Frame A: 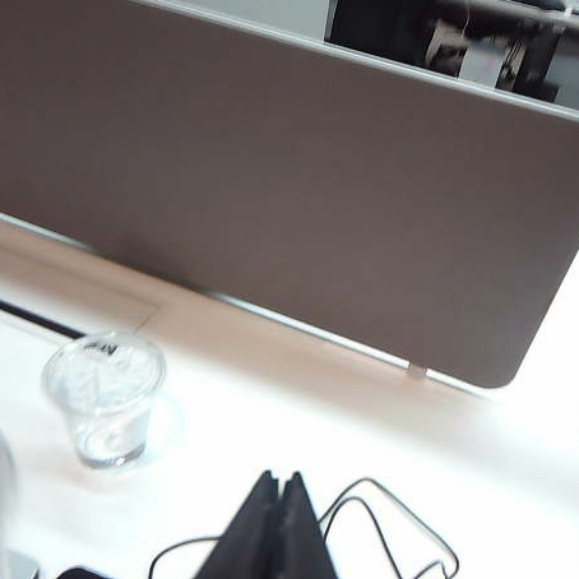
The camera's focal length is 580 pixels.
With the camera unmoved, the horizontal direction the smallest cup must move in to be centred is right.
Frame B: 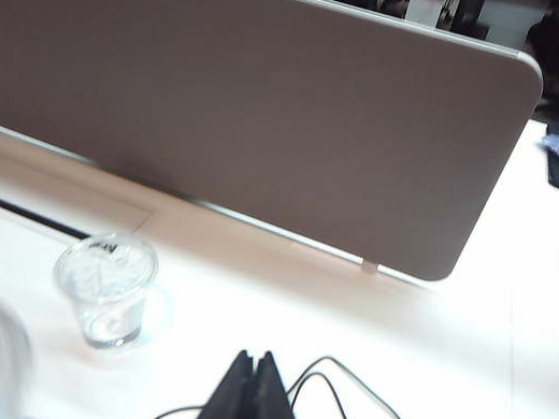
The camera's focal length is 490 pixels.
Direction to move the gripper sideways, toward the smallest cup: left.
